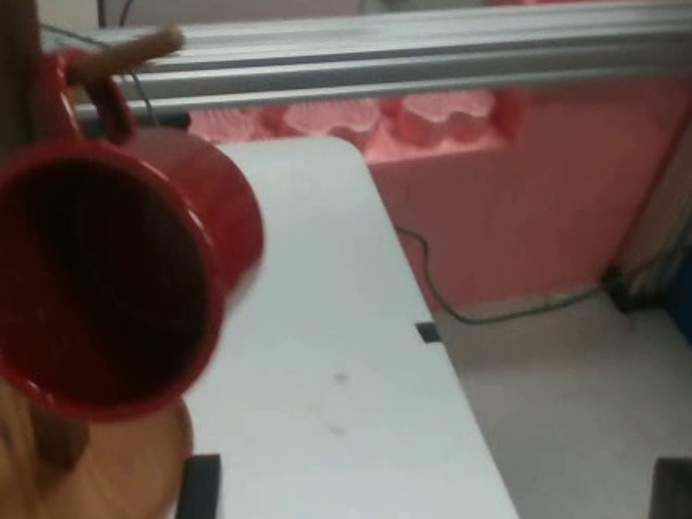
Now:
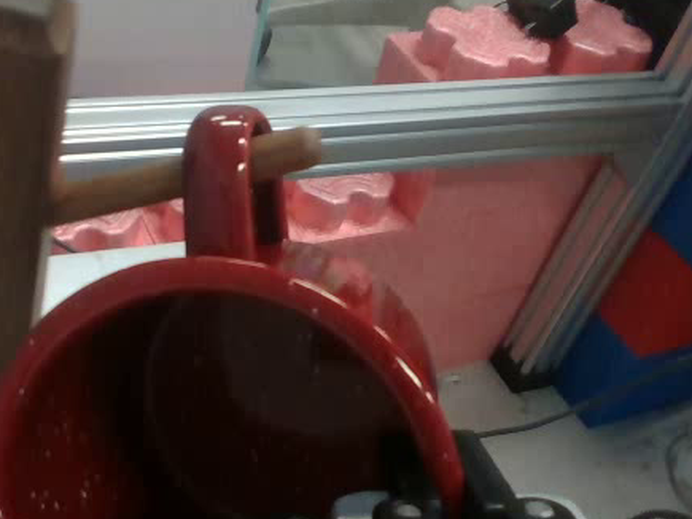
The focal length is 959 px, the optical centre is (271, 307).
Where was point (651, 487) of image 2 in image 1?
out of view
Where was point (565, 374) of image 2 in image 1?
[674, 296]
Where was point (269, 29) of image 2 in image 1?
out of view
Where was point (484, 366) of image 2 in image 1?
[594, 286]
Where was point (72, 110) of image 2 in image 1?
[190, 35]
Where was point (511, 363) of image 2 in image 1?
[620, 284]
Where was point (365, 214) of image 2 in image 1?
[465, 132]
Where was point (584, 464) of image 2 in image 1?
[685, 381]
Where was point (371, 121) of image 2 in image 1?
[456, 42]
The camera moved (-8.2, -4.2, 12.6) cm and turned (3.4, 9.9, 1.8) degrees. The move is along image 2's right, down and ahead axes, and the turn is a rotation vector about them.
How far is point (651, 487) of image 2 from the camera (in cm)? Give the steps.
In image 1: out of view, so can't triangulate
Depth: about 133.5 cm
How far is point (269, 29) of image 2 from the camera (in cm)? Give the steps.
In image 1: out of view, so can't triangulate
Depth: about 196.5 cm
